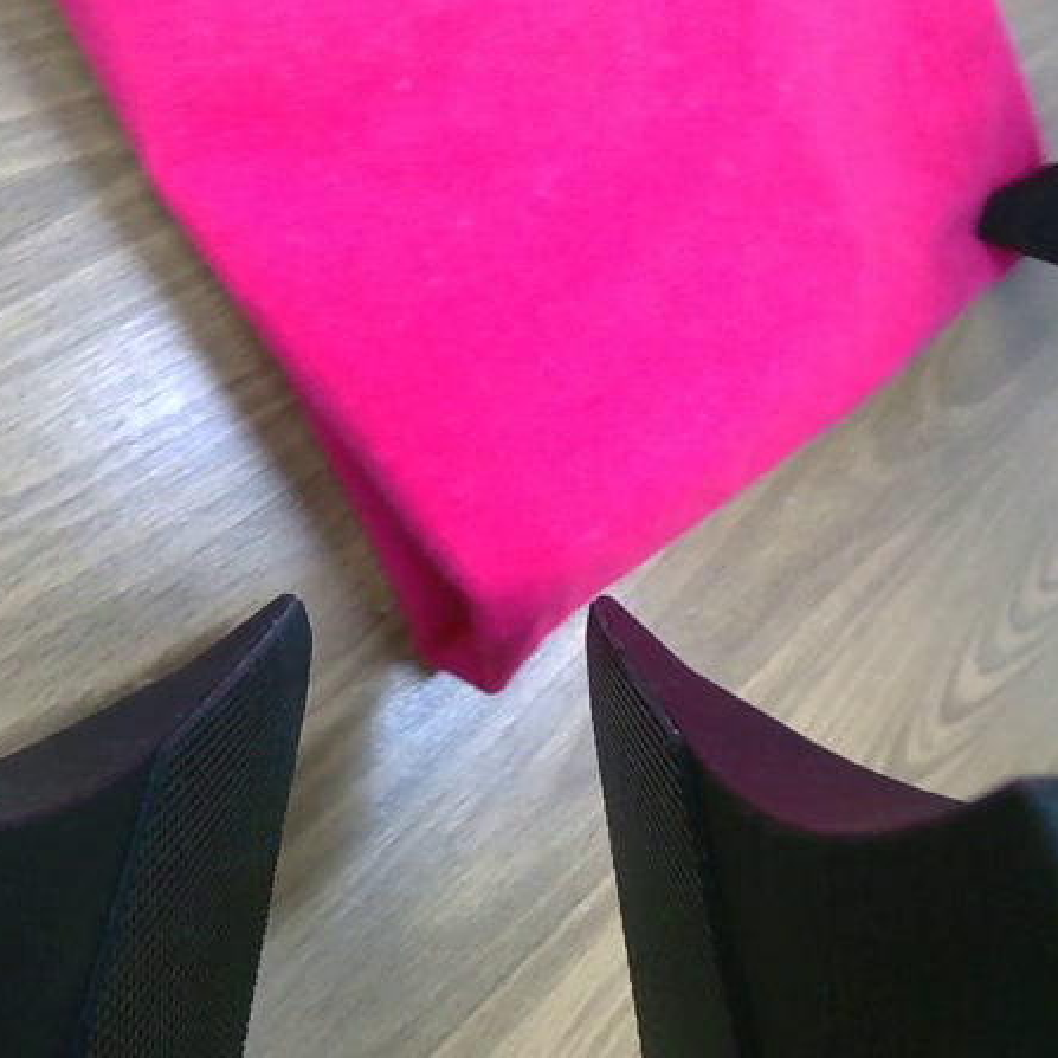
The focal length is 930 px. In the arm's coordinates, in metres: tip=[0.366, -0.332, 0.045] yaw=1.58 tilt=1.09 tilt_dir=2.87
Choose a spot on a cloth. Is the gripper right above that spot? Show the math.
Cloth: pixel (578, 207)
Spot straight below the gripper: (378, 620)
Error right in the image ≈ 0.034 m
Error up in the image ≈ 0.081 m
Image right, in the arm's axes = (cos(yaw), sin(yaw)) = (cos(1.58), sin(1.58)) = (-0.009, 1.000)
Image up, in the arm's axes = (-sin(yaw), cos(yaw)) = (-1.000, -0.009)
Move = error right * image right + error up * image up = 0.034 * (-0.009, 1.000) + 0.081 * (-1.000, -0.009) = (-0.081, 0.033) m
New position = tip + move = (0.366, -0.332) + (-0.081, 0.033) = (0.285, -0.299) m
Distance to move = sqrt((-0.081)^2 + 0.033^2) = 0.087 m
Lined up (within 0.02 m)? 0.087 >= 0.02, so no
